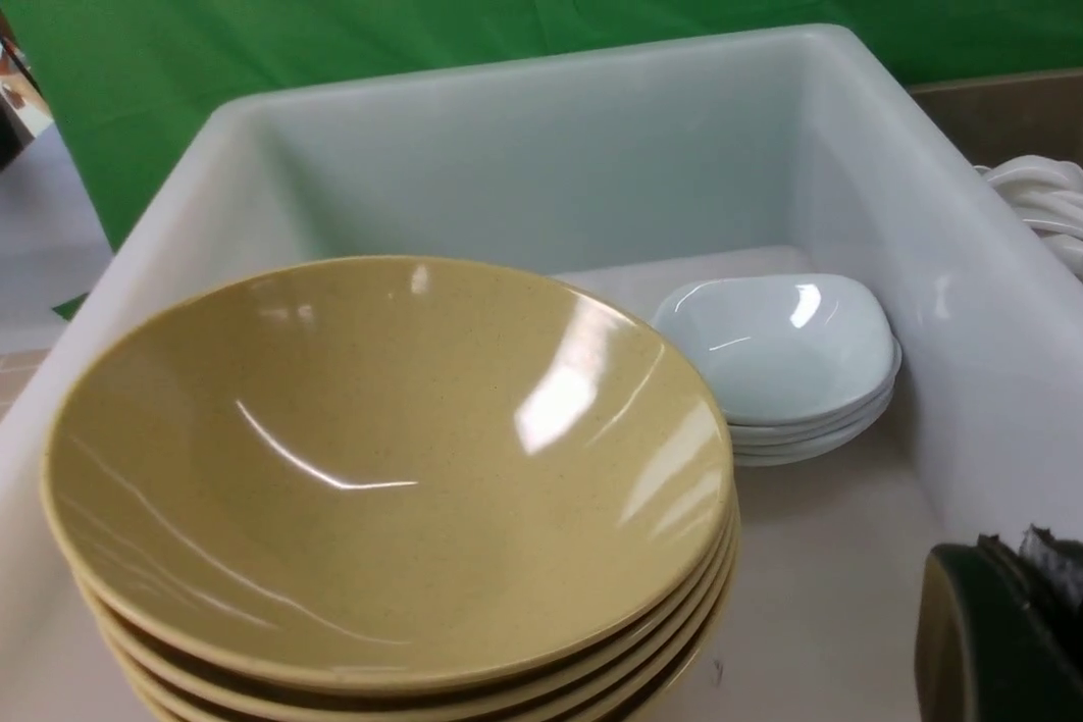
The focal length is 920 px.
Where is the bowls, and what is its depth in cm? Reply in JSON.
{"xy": [389, 460], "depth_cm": 38.4}
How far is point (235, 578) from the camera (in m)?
0.312
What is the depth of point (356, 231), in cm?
62.3
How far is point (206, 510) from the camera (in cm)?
32.5
